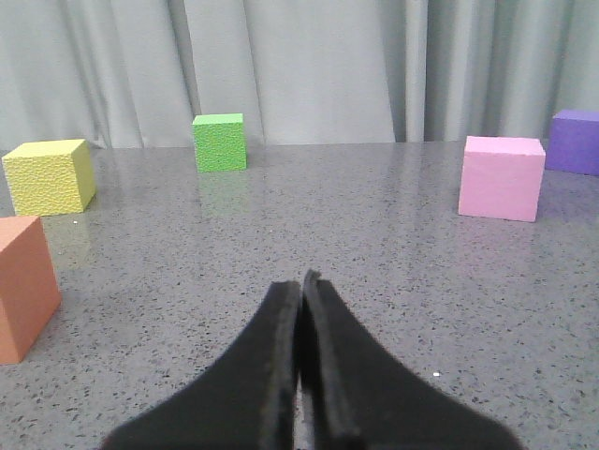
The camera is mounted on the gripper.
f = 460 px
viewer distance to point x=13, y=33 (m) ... 0.645
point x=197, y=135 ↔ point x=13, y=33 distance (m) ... 0.330
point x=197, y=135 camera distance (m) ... 0.551
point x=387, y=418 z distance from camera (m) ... 0.061
